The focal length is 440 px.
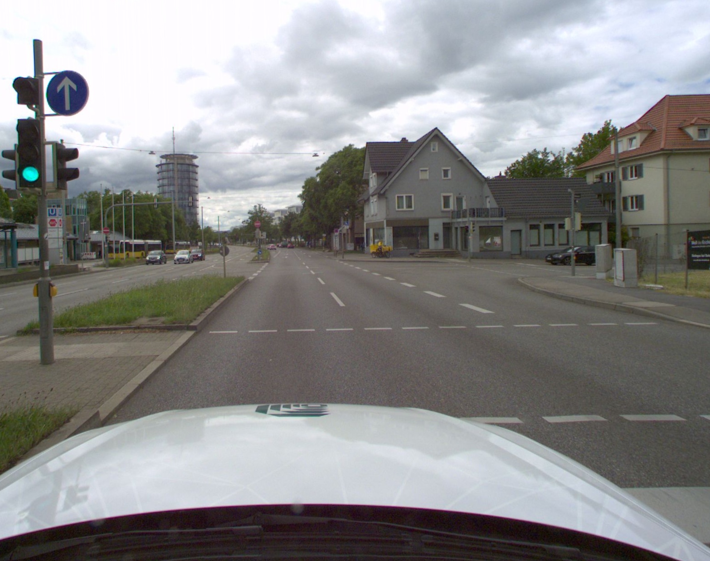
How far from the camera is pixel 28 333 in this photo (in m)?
7.10

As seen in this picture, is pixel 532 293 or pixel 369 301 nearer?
pixel 369 301

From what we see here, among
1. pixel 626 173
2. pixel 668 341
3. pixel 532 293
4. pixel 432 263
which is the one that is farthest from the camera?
pixel 626 173

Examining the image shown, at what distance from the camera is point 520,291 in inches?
579

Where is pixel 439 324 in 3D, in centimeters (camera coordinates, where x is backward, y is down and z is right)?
(-874, 78, 150)

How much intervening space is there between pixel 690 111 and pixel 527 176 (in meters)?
14.1

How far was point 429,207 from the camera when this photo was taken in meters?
42.9

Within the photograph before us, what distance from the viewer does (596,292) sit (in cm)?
1307

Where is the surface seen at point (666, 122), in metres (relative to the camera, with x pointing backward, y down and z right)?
(-43.26, -14.28, 27.45)

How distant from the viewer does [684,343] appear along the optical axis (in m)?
7.51

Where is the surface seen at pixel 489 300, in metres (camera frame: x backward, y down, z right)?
(-12.56, 0.45, 3.48)

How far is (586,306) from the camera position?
11.4 m

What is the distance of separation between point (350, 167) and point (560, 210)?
26.4 m

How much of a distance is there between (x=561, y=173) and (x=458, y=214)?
625 inches

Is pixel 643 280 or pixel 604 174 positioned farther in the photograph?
pixel 604 174

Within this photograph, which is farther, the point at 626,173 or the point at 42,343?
the point at 626,173

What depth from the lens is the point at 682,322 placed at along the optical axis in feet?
30.5

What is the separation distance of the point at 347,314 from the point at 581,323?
441 centimetres

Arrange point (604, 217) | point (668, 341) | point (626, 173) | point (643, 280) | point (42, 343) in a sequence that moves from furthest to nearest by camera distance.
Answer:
point (626, 173), point (604, 217), point (643, 280), point (668, 341), point (42, 343)

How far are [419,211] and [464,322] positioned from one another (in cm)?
3468

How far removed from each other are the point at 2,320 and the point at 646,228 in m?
49.3

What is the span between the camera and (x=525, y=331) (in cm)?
827

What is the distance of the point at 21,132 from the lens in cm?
475
